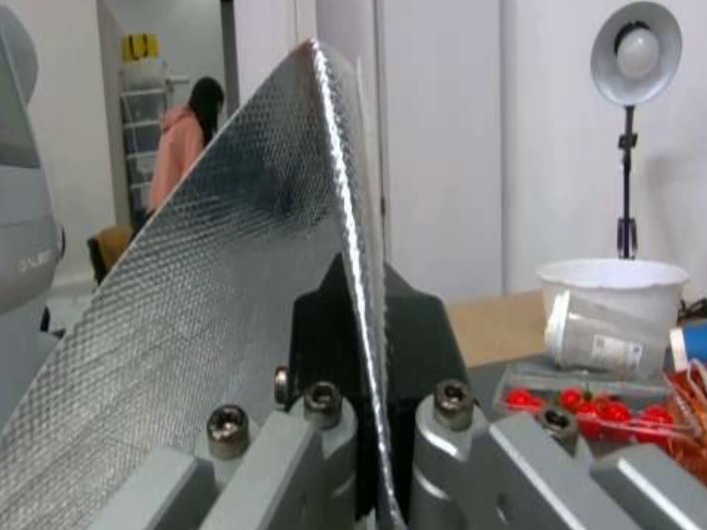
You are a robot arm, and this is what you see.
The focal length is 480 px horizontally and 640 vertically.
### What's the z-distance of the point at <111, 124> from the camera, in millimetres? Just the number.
3468

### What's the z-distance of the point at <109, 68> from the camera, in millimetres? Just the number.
3489

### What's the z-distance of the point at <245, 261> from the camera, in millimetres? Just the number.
156

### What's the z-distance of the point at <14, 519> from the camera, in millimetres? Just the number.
128

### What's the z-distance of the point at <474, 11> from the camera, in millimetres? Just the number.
1460

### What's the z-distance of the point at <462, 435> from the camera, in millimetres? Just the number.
92

